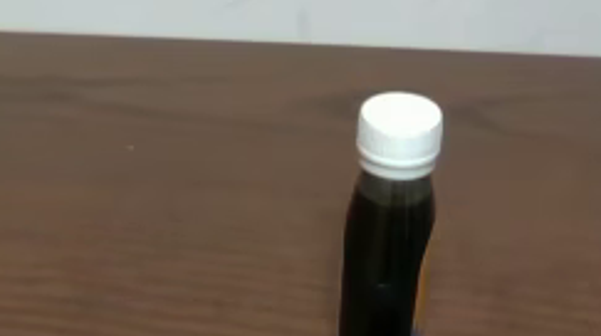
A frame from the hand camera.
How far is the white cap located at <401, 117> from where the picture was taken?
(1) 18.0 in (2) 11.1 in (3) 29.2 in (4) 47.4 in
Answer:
2
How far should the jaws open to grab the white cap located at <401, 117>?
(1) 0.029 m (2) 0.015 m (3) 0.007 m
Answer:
1
